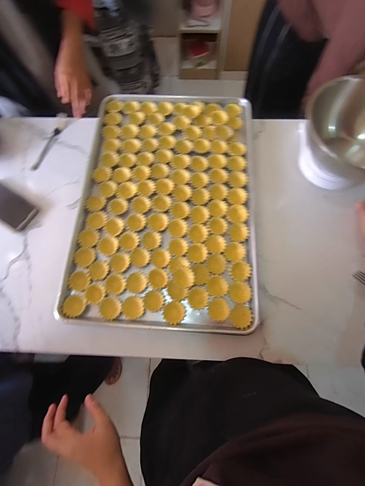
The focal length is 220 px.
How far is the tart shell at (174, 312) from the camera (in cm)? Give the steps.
Endpoints: (173, 300), (173, 325)
Actual size ~ 5.0 cm
Size in pixels = 325 - 300 = 25 px
Distance from the camera = focal length * actual size / size in pixels = 220 * 5.0 / 25 = 44.0 cm
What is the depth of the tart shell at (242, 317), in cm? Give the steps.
Endpoints: (241, 304), (241, 330)
Actual size ~ 5.2 cm
Size in pixels = 330 - 304 = 26 px
Distance from the camera = focal length * actual size / size in pixels = 220 * 5.2 / 26 = 44.0 cm
